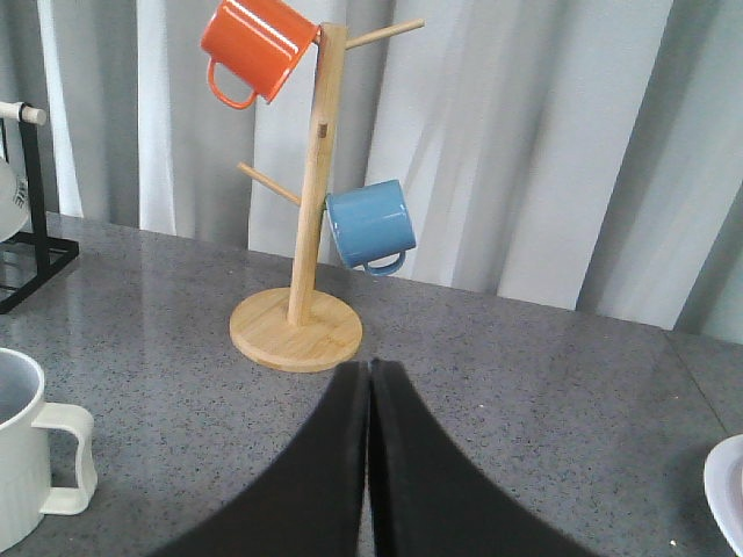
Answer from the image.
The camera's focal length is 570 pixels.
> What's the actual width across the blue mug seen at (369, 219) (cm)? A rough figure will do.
The blue mug seen at (369, 219): about 7 centimetres.
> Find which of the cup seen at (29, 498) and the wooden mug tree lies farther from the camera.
The wooden mug tree, I'd say.
